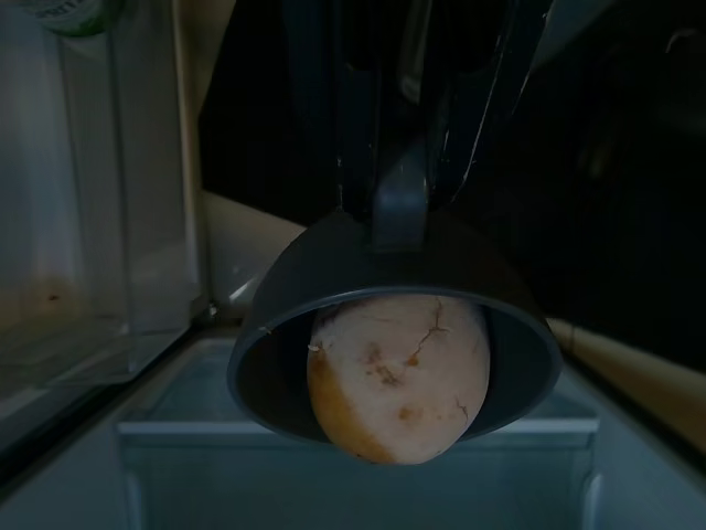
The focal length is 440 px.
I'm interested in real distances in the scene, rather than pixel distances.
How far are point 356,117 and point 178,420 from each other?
407 mm

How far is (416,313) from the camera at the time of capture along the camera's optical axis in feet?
0.337

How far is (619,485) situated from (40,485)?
0.449 m

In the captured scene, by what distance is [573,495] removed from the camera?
0.407 m

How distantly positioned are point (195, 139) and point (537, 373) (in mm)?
628

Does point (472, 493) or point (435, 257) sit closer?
point (435, 257)

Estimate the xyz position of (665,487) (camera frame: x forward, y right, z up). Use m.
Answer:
(0.317, 0.230, -0.157)

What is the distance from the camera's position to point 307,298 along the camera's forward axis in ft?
0.296

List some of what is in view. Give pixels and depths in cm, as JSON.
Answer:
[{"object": "dark grey cup", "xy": [397, 269], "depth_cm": 8.4}]

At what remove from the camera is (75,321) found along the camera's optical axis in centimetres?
34.8

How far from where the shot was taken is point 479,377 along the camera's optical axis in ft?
0.370

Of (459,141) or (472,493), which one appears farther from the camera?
(472,493)

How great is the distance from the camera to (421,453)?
0.357 feet

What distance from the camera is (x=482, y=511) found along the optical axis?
407mm

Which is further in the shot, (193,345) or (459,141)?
(193,345)

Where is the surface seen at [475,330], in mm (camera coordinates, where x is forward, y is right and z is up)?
(113, 32, -15)

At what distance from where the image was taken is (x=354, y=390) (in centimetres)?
10.5

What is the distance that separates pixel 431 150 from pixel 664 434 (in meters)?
0.383
